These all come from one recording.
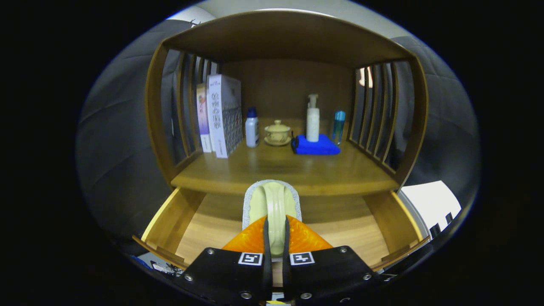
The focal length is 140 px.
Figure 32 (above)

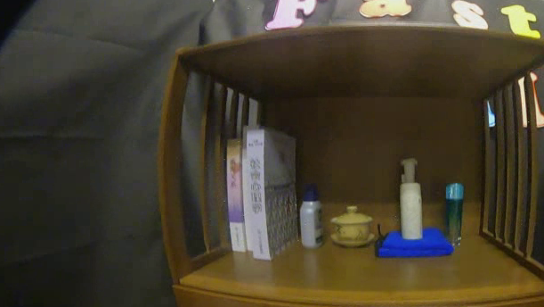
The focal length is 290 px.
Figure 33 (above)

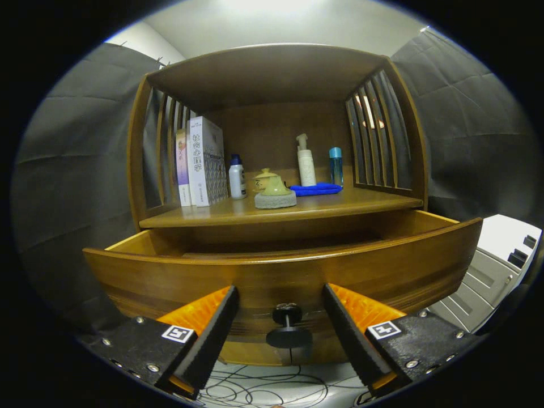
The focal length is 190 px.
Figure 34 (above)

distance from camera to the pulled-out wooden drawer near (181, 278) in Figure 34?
Close to 13.7 centimeters.
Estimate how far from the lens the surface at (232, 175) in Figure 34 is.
Looks like 47.1 centimeters.
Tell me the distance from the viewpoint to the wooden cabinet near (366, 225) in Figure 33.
51.0 centimeters or so.
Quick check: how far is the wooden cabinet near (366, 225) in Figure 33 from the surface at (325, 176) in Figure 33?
~18.6 centimeters
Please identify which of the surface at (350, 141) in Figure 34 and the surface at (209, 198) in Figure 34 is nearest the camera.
The surface at (209, 198) in Figure 34.
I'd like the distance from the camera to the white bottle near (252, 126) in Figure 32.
Roughly 39.0 centimeters from the viewpoint.
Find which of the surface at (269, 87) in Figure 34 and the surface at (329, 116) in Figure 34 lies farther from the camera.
It's the surface at (329, 116) in Figure 34.
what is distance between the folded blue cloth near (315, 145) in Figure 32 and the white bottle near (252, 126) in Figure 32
19.4 centimeters or so.
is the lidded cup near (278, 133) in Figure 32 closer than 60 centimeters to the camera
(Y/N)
Y
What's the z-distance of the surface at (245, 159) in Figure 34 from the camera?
It's about 59.8 centimeters away.
